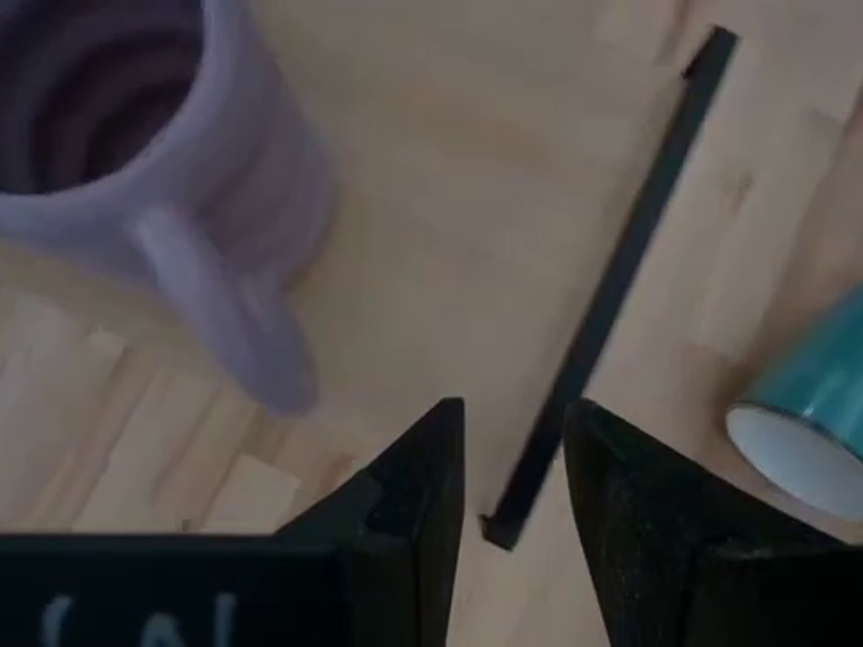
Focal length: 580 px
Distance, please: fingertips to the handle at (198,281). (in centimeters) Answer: 8.2 cm.
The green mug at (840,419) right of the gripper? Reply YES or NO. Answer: YES
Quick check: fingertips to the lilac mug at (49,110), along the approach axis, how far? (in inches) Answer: It's 3.4 in.
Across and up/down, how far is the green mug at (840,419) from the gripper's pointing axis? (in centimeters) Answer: To center the green mug at (840,419) on the tool axis, the gripper moves 17.3 cm to the right and 8.5 cm down.
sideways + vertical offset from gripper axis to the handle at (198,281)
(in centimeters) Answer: The in-plane displacement from the gripper axis to the handle at (198,281) amounts to 7.3 cm to the left and 2.0 cm up.
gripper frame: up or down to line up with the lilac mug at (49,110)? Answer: In the tool frame, pointing straight at the lilac mug at (49,110) requires the gripper to move up.
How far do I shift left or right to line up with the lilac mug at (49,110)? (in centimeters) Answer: Roughly 13.6 cm to the left for the lilac mug at (49,110).
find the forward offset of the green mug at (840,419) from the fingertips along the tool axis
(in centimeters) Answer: About 15.9 cm.
